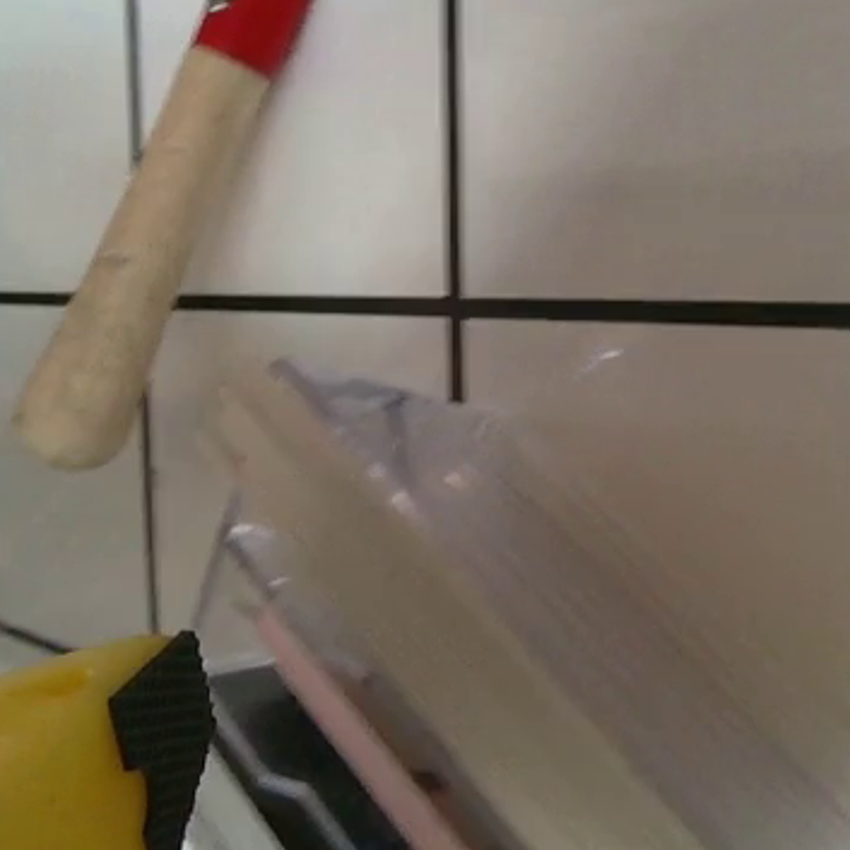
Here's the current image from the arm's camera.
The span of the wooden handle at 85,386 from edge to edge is 1.7 cm.
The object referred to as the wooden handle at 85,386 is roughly 8.8 cm long.
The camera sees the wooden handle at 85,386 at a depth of 18.6 cm.
